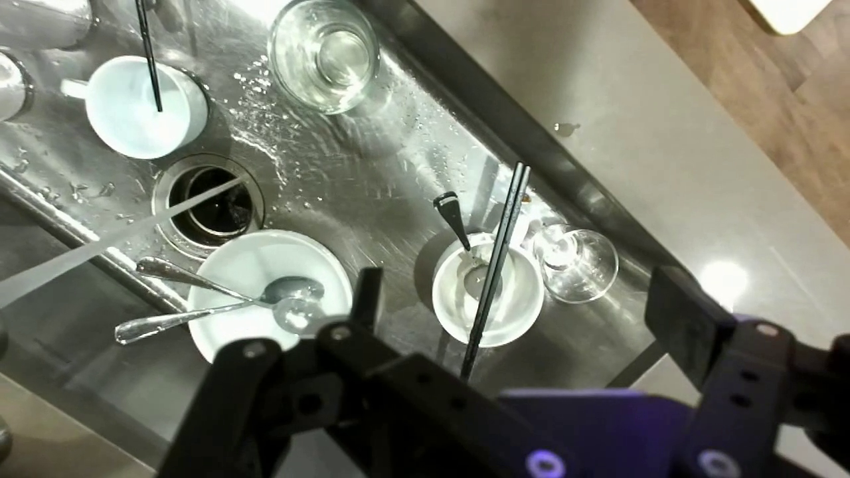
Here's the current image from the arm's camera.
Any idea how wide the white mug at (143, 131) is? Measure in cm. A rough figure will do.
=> ~9 centimeters.
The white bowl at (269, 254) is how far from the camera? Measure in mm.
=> ~496 millimeters.
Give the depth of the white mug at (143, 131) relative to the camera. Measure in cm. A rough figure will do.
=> ~44 centimeters.
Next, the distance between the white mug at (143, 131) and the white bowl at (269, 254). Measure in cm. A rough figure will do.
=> ~16 centimeters.
